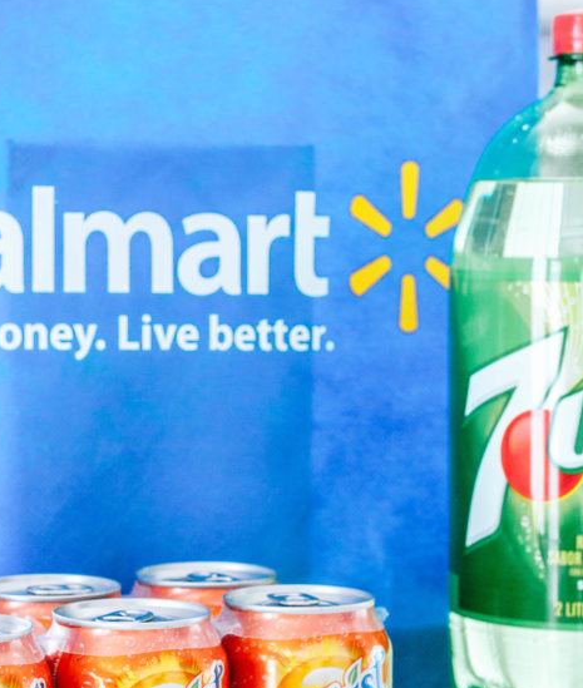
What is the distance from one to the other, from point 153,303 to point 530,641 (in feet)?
0.93

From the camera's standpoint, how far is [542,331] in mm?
733

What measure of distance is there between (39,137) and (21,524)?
22 centimetres

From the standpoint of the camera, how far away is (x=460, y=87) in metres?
0.87

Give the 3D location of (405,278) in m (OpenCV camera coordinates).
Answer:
(0.07, -0.04, 0.86)

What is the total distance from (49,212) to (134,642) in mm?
286

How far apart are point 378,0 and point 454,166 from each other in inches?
4.3

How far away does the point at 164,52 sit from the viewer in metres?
0.81

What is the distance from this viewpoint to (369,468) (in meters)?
0.86

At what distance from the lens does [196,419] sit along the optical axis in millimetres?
828

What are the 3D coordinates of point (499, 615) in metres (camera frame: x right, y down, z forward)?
(0.11, 0.14, 0.74)

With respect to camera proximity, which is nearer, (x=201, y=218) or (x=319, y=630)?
(x=319, y=630)

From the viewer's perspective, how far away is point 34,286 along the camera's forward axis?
80cm

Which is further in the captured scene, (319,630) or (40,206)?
(40,206)

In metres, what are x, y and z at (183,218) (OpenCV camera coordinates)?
(-0.06, -0.07, 0.82)

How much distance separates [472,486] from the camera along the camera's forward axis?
2.49ft

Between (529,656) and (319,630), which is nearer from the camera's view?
(319,630)

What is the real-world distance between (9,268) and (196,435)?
0.14m

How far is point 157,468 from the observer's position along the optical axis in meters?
0.82

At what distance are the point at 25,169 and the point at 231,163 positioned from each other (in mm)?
119

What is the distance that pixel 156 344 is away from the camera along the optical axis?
2.70 feet
